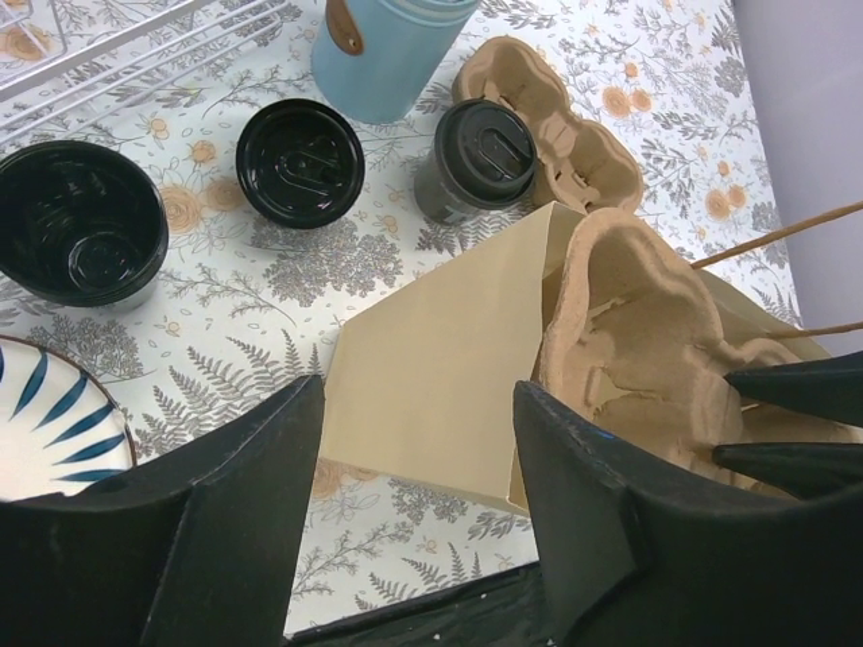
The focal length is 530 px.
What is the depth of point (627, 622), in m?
0.072
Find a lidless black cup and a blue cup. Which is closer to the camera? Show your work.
Lidless black cup: at (82, 212), depth: about 33.5 cm
Blue cup: at (379, 50), depth: about 39.9 cm
Compare the depths: 33.5 < 39.9
Closer: lidless black cup
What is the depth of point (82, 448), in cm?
36.0
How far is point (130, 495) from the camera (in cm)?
6.8
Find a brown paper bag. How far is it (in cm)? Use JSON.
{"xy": [429, 363], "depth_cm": 25.3}
